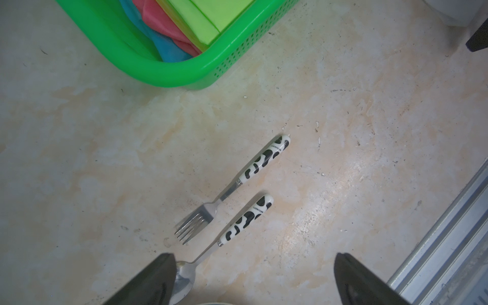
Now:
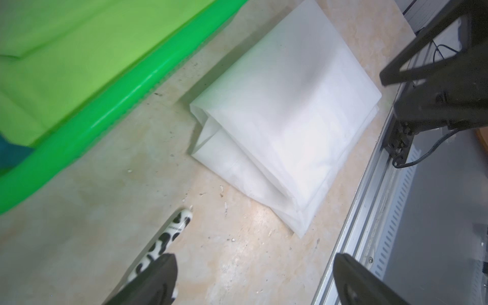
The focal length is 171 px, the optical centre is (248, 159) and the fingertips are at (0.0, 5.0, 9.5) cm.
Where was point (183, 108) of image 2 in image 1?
[291, 46]
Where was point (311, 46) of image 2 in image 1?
out of view
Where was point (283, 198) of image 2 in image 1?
[381, 145]
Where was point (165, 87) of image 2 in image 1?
[277, 26]
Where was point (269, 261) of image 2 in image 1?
[357, 206]
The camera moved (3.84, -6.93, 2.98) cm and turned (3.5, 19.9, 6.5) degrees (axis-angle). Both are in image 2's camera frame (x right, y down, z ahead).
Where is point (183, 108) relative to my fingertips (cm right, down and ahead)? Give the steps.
In image 1: (291, 46)
Lens distortion: small, but non-square pixels can throw off triangulation
Depth ≈ 21.0 cm
Right of the camera ≈ -8.0 cm
Down from the camera ≈ -5.8 cm
From the fingertips = (right, down, depth) - fingertips = (-8.0, -5.8, 21.0) - (0.0, 5.0, 9.5) = (-8.0, -10.8, 11.5) cm
Would closing now pinch that exact spot? no
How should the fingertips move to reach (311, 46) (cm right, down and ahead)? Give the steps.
In image 1: out of view, so can't triangulate
Depth ≈ 24.1 cm
Right of the camera ≈ 9.0 cm
Down from the camera ≈ -15.0 cm
From the fingertips = (right, down, depth) - fingertips = (9.0, -15.0, 24.1) - (0.0, 5.0, 9.5) = (9.0, -20.0, 14.6) cm
Would closing now pinch that exact spot? no
